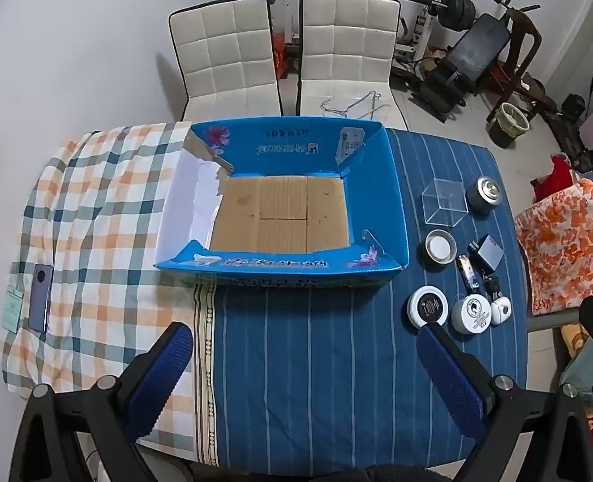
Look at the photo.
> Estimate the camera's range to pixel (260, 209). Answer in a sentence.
Along the camera's viewing axis, pixel (260, 209) is 18.9 inches out.
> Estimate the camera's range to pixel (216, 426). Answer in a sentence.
Along the camera's viewing axis, pixel (216, 426) is 13.9 inches out.
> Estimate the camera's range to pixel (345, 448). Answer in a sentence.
Along the camera's viewing axis, pixel (345, 448) is 13.2 inches out.
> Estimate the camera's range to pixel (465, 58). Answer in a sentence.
Along the camera's viewing axis, pixel (465, 58) is 48.5 inches out.
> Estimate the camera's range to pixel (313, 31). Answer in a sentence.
Along the camera's viewing axis, pixel (313, 31) is 33.2 inches out.
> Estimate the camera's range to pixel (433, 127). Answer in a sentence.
Along the camera's viewing axis, pixel (433, 127) is 59.5 inches out.
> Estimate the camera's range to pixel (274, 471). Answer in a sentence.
Seen from the camera, pixel (274, 471) lies at a depth of 12.7 inches.
